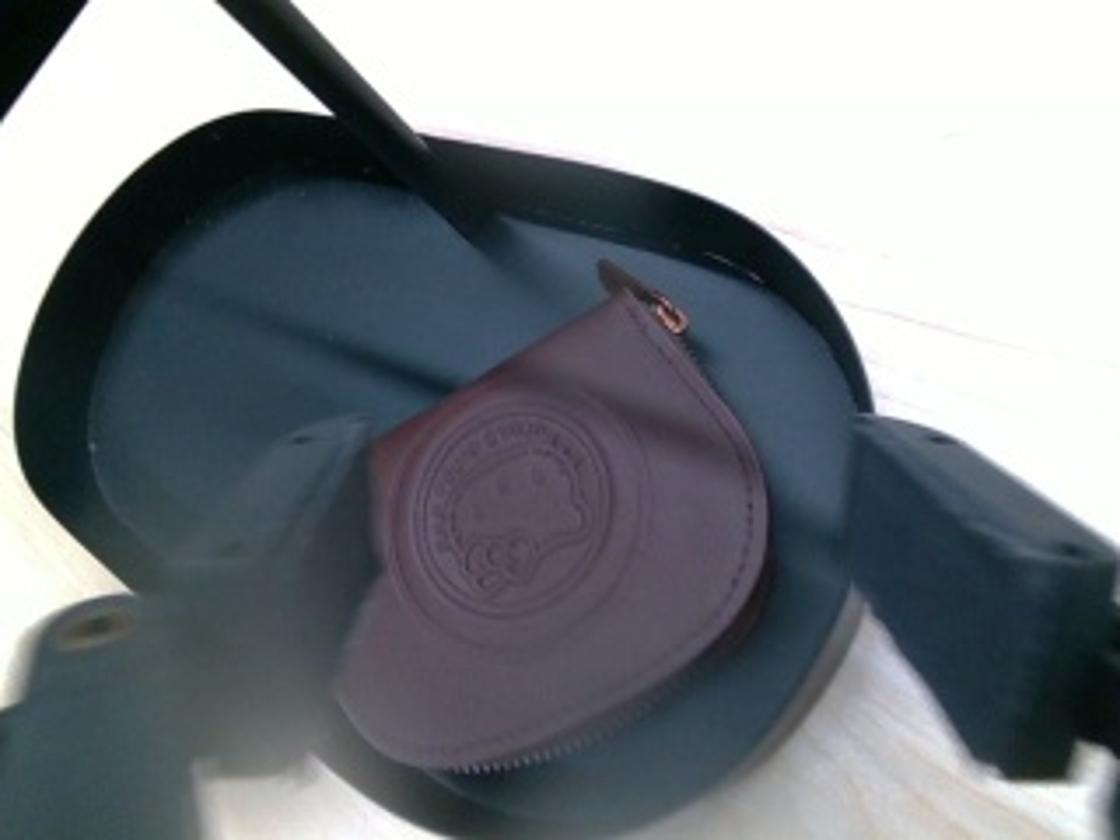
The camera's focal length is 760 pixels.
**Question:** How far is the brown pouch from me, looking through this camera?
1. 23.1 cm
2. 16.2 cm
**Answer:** 2

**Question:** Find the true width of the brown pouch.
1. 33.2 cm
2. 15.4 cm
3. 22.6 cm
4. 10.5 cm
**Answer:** 4

